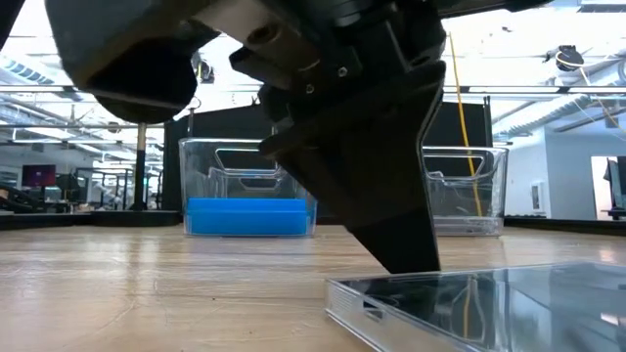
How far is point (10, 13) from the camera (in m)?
0.313
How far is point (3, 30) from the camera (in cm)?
32.1
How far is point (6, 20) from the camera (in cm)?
31.6
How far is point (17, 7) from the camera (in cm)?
31.3
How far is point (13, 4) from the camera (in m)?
0.310
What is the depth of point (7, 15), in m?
0.313
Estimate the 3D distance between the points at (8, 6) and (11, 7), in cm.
0.2
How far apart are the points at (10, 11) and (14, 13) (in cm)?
0.3
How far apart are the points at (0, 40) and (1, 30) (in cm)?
1.1
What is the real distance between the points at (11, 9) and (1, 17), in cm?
1.2
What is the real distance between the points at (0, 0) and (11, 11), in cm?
1.1
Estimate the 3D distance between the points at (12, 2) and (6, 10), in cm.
1.0
